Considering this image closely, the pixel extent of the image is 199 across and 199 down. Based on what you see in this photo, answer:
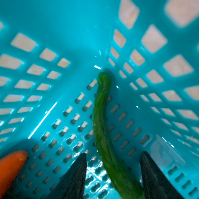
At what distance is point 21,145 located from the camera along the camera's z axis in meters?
0.112

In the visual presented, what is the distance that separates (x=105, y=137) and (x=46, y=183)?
2.94 inches

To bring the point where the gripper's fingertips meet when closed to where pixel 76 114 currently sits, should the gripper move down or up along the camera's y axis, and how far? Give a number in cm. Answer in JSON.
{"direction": "up", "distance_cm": 3.5}

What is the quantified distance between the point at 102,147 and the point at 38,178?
0.073 meters

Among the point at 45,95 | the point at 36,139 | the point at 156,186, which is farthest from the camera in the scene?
the point at 36,139

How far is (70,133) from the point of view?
103 mm

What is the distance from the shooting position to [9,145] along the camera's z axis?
11.1cm

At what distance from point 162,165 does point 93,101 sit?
7.7cm

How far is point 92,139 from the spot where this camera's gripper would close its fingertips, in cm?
2.1

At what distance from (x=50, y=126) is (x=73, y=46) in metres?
0.069

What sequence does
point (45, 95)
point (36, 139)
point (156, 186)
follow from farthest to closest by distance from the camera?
1. point (36, 139)
2. point (45, 95)
3. point (156, 186)

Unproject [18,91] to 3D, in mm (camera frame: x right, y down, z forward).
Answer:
(-46, -5, 71)

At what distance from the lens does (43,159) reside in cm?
11.1

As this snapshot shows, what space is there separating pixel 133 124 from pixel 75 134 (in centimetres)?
5.2

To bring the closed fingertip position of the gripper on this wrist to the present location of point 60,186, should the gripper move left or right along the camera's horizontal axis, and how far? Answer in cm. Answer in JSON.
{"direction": "left", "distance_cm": 3.1}

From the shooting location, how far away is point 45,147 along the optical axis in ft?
0.357

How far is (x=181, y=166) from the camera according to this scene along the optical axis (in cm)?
8.9

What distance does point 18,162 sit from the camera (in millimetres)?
104

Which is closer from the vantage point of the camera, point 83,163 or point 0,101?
point 0,101

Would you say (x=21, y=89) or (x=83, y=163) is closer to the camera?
(x=21, y=89)

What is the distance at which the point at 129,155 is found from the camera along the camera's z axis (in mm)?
95

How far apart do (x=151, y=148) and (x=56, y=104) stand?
0.086 meters

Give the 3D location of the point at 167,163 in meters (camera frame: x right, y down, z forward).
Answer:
(0.058, 0.050, 0.090)

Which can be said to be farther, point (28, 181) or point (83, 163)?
point (28, 181)

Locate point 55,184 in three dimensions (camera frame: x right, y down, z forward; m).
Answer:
(-0.040, 0.074, 0.113)

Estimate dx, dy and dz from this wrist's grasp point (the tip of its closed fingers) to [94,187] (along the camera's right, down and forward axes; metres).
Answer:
(-0.015, 0.029, 0.011)

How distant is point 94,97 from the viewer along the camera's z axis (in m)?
0.086
